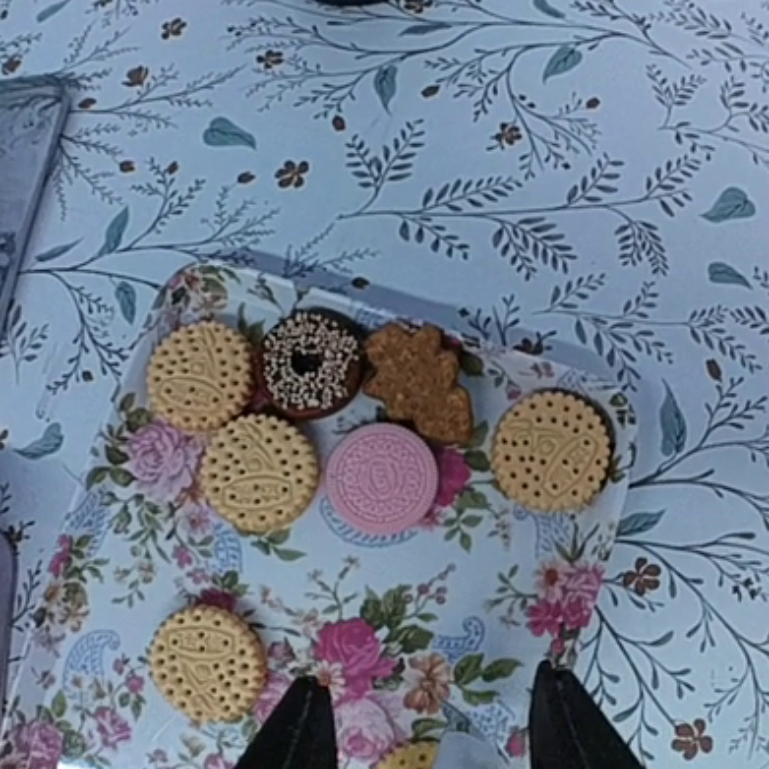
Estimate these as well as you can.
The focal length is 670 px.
Prompt: Would turning the camera right reduce the error in centring the cookie located at 209,661?
Response: no

Prompt: Which side should I shove the cookie located at 209,661 from, left or right, so it slides out of the frame across the closer side edge?
Response: right

